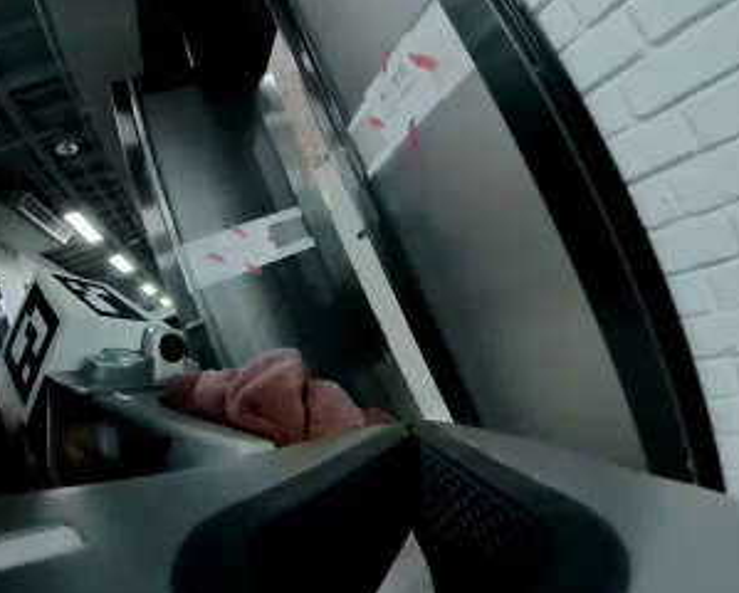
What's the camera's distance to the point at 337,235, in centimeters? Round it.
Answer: 211
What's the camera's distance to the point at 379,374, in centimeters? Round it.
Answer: 205
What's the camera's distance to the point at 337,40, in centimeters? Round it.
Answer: 110
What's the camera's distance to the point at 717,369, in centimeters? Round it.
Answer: 35
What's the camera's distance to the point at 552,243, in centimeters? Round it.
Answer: 69
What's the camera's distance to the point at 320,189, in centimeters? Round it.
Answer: 213
